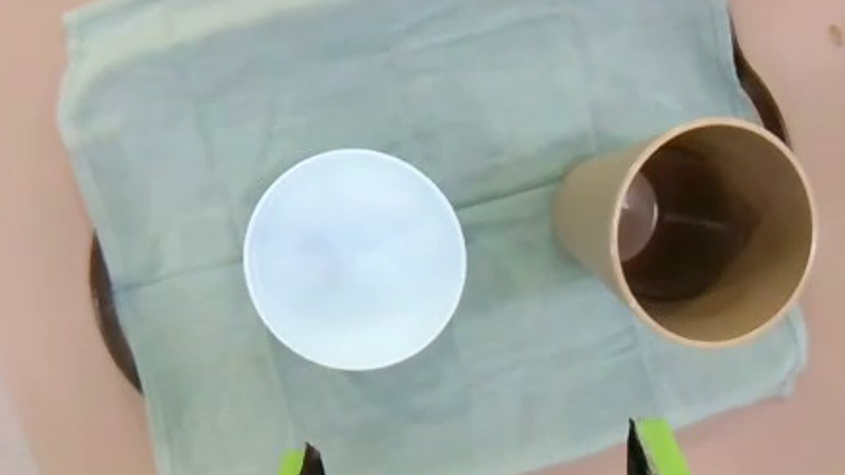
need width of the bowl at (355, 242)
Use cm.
11.8
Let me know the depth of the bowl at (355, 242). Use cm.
37.2
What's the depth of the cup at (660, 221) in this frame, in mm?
404
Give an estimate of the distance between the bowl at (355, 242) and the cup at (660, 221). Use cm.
18.1
